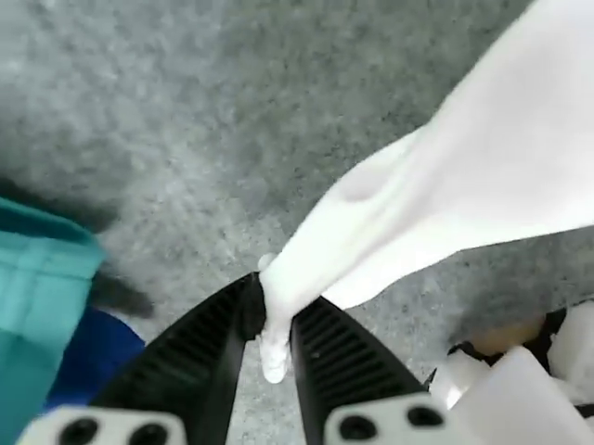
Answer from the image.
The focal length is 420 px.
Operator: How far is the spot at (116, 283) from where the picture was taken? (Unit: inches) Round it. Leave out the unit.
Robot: 6
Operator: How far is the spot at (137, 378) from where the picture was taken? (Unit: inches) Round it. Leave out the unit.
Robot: 3
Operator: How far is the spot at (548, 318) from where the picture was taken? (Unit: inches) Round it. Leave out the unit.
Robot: 7
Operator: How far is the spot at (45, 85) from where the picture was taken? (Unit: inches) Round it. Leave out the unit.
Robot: 5
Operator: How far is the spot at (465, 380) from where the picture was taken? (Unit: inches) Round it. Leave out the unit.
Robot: 7
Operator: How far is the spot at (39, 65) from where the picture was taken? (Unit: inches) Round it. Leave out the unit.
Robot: 5
